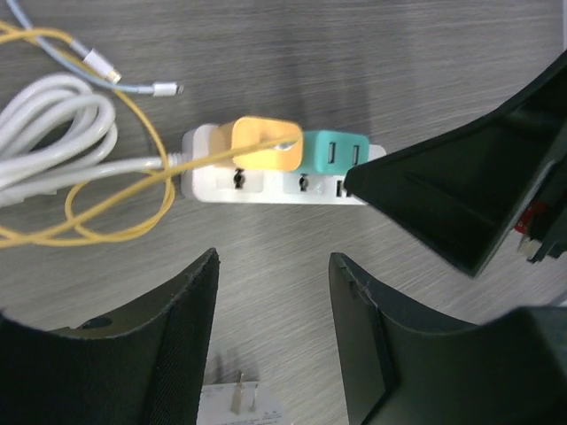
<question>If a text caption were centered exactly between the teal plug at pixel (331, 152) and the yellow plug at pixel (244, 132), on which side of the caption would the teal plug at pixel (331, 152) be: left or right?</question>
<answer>Right.</answer>
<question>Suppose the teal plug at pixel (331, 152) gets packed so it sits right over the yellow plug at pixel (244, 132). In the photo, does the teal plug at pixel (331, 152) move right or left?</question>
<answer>Left.</answer>
